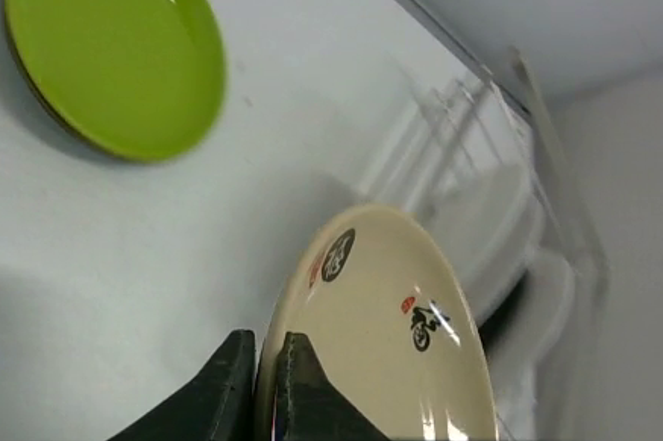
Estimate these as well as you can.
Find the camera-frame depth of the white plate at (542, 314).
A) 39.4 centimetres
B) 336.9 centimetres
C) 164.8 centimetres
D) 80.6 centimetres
A)
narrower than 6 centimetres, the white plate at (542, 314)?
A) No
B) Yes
B)
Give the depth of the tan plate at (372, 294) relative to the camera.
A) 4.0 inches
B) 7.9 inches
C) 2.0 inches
B)
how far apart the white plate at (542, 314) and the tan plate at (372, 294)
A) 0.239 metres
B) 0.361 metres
A)
